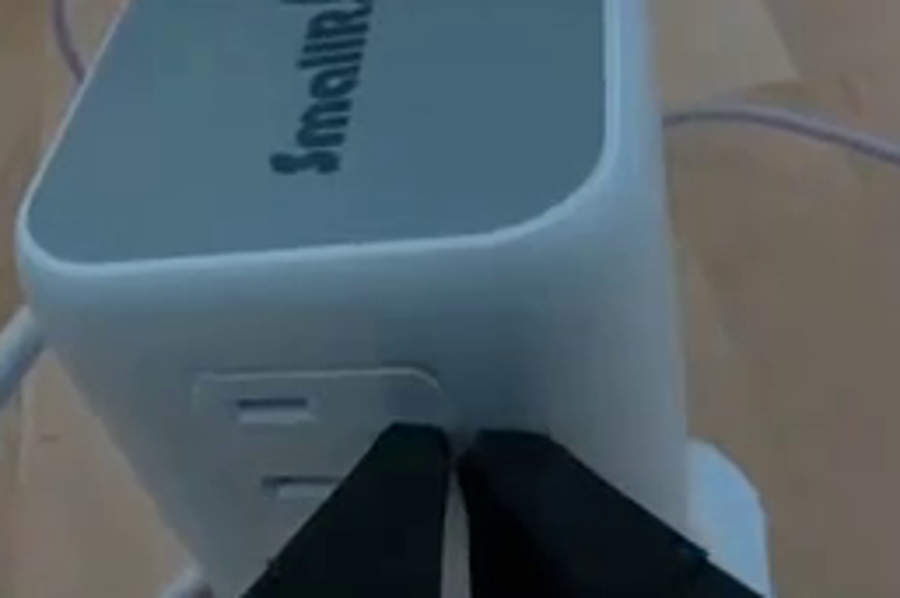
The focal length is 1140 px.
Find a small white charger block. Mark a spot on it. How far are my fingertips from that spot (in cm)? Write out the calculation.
Where the fingertips would meet: pixel (446, 458), depth ≈ 10.9 cm
Small white charger block: pixel (344, 246), depth ≈ 9.3 cm
Forward = object depth - fingertip depth = 9.3 - 10.9 = -1.6 cm
Right of the fingertips ≈ -1.0 cm
Down from the fingertips ≈ -2.0 cm
Total distance = sqrt(forward^2 + right^2 + down^2) = sqrt((-1.6)^2 + (-1.0)^2 + (-2.0)^2) = 2.7 cm
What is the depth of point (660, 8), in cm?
32.4
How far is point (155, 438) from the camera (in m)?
0.110
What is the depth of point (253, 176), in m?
0.102
